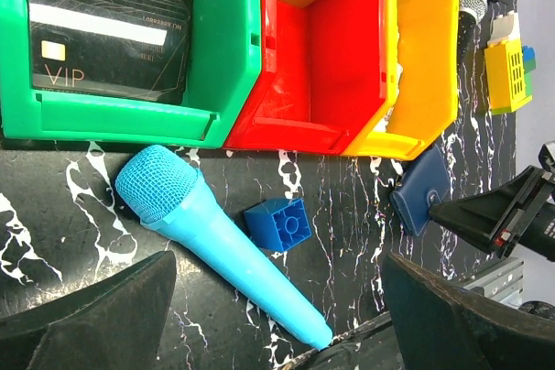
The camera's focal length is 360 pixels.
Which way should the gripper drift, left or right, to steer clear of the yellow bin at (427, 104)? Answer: left
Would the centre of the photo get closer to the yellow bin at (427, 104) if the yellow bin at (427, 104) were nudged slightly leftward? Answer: yes
